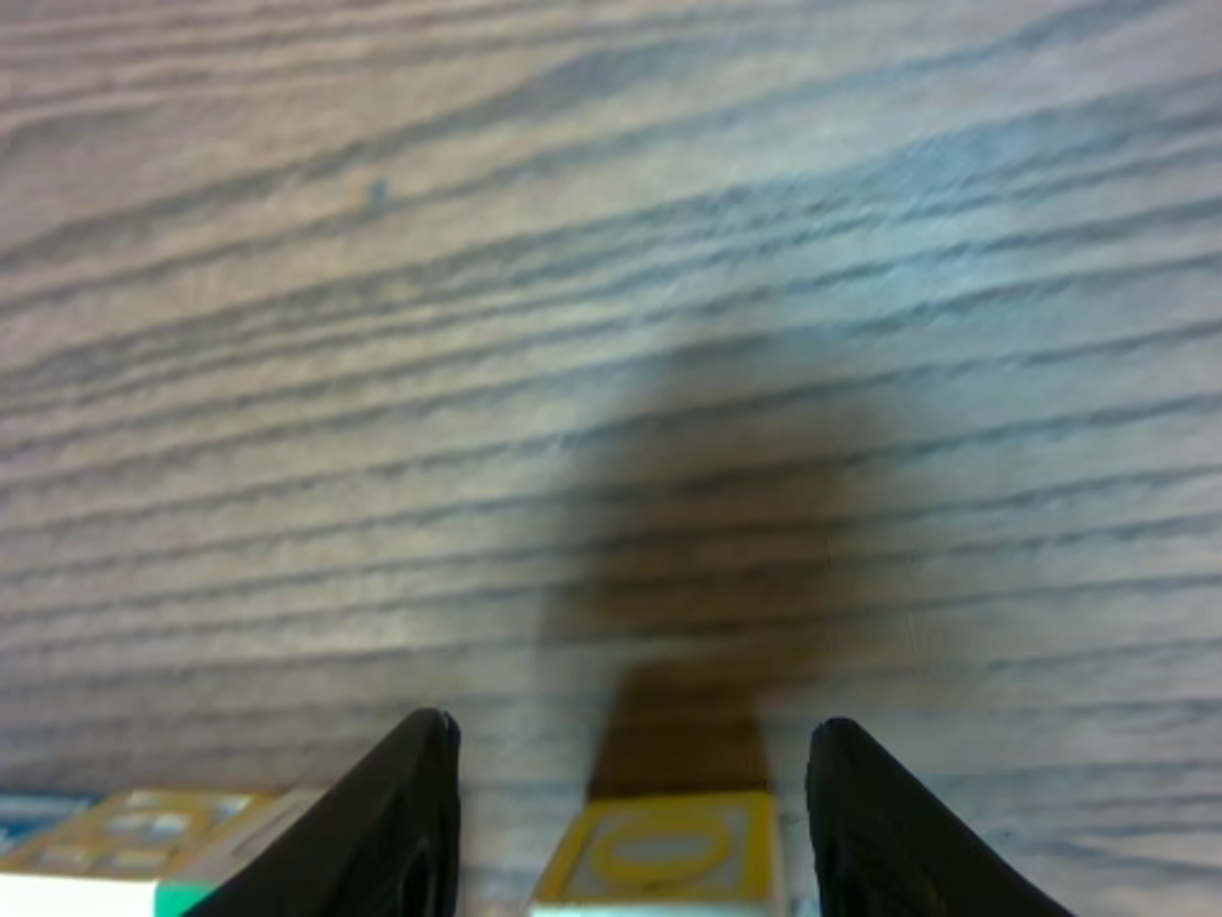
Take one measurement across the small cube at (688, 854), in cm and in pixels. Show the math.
Actual size ≈ 2.9 cm
Endpoints: (556, 854), (777, 854)
Size in pixels = 777 - 556 = 221 px
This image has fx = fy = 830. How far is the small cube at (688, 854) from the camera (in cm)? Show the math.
Distance from the camera = focal length · actual size / size in pixels = 830 · 2.9 / 221 = 10.9 cm
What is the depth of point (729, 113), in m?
0.124
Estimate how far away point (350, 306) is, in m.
0.134
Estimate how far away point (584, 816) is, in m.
0.122
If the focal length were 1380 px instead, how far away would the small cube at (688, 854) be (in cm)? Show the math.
Distance from the camera = focal length · actual size / size in pixels = 1380 · 2.9 / 221 = 18.1 cm
